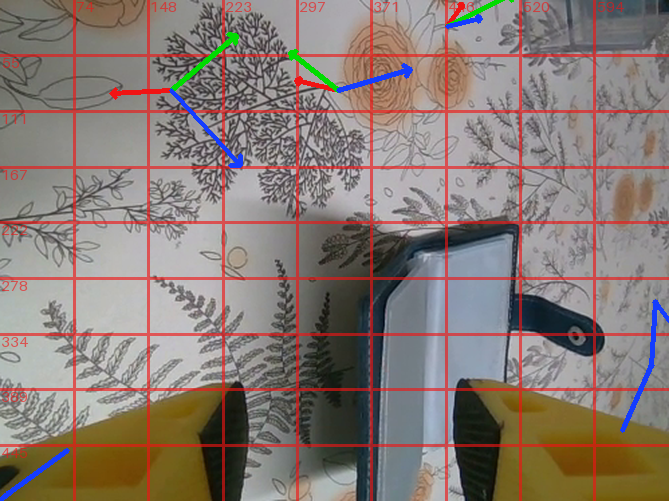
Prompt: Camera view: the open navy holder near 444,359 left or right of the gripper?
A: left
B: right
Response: B

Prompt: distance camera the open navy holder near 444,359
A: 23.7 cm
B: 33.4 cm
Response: A

